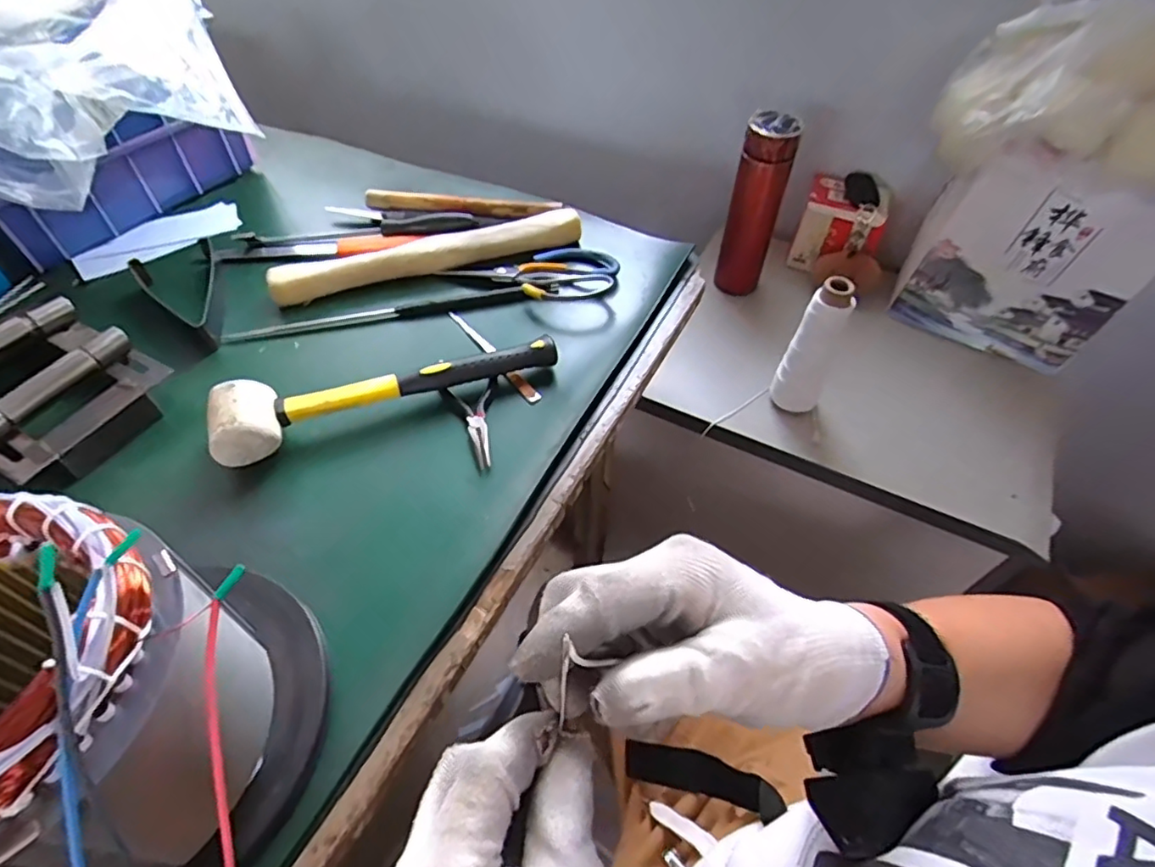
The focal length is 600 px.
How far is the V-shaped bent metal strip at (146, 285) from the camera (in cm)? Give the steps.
Edge pixels: (208, 239), (209, 349)
Actual span across the view ≈ 10.8 cm
Span in pixels = √((209 - 208)² + (349 - 239)²) = 110 px
Depth = focal length × actual span / span in pixels = 600 × 10.8 / 110 = 58.9 cm
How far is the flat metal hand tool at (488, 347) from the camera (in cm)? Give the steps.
Edge pixels: (451, 312), (537, 402)
Actual span across the view ≈ 11.6 cm
Span in pixels = √((537 - 451)² + (402 - 312)²) = 124 px
Depth = focal length × actual span / span in pixels = 600 × 11.6 / 124 = 56.1 cm
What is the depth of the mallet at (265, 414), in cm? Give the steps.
Edge pixels: (207, 412), (556, 363)
Actual span across the view ≈ 29.9 cm
Span in pixels = √((556 - 207)² + (412 - 363)²) = 352 px
Depth = focal length × actual span / span in pixels = 600 × 29.9 / 352 = 51.0 cm
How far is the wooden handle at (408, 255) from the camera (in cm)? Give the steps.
Edge pixels: (268, 290), (581, 226)
Actual span across the view ≈ 33.7 cm
Span in pixels = √((581 - 268)² + (290 - 226)²) = 319 px
Depth = focal length × actual span / span in pixels = 600 × 33.7 / 319 = 63.4 cm
